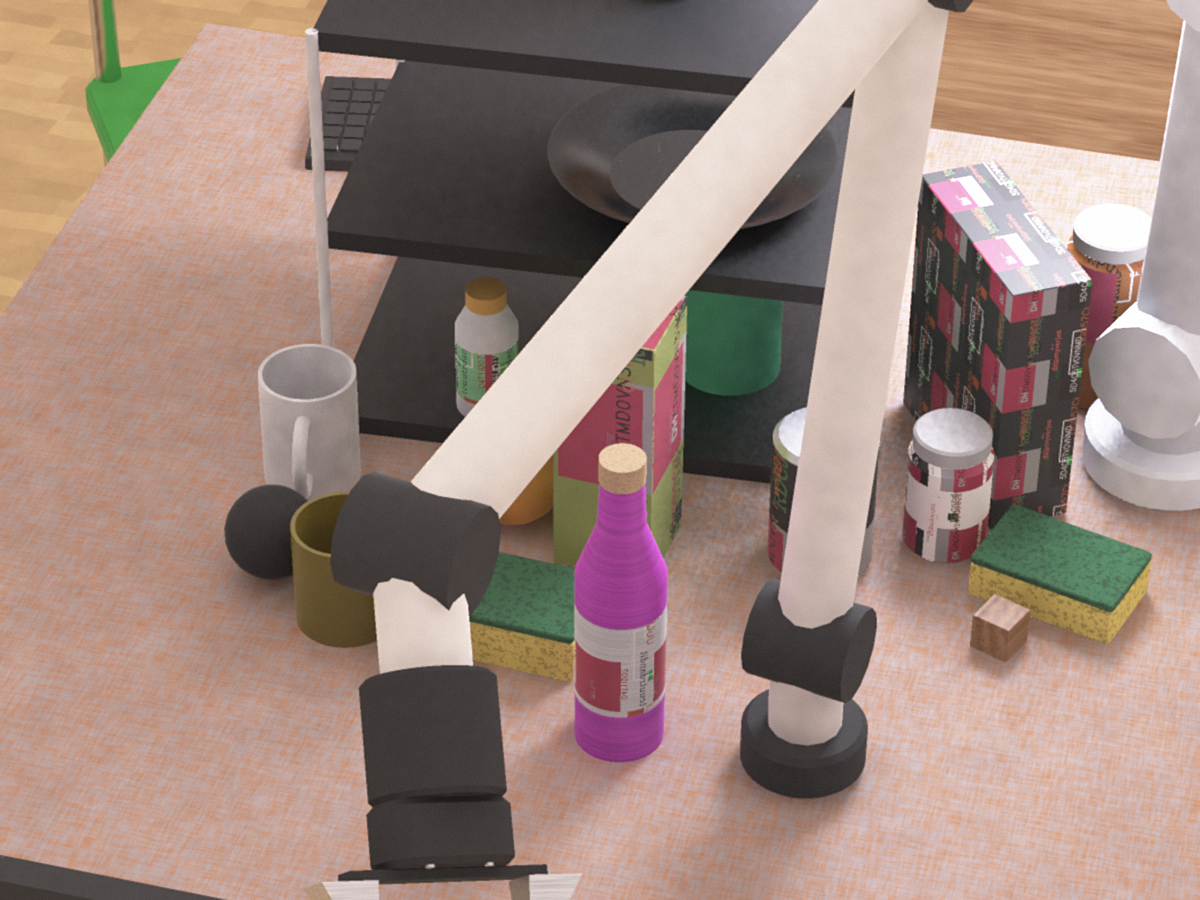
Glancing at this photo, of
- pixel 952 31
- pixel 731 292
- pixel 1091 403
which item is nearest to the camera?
pixel 731 292

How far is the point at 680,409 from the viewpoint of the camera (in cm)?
240.5

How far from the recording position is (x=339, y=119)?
2.880 metres

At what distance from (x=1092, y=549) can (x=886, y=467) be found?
0.637ft

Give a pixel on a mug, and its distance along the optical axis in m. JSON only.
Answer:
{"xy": [310, 420], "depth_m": 2.453}

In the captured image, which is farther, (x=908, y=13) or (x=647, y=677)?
(x=647, y=677)

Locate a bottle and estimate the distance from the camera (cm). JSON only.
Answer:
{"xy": [620, 619], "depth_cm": 220.6}

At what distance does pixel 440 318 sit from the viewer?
8.714 feet

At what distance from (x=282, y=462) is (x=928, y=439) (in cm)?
46.4

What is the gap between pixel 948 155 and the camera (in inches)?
113.12

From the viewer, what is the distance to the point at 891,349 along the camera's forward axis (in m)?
2.127

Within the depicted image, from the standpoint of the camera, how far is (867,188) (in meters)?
2.074

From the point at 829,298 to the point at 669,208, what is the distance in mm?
233

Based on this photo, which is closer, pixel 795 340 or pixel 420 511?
pixel 420 511

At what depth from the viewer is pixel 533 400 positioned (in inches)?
72.62

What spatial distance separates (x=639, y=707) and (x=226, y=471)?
0.432 meters

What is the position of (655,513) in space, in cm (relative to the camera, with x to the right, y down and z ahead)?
(3.9, 4.4, 239.9)

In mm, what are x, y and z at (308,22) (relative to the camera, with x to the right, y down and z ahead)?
(-397, -583, 4707)

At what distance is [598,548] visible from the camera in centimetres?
219.3
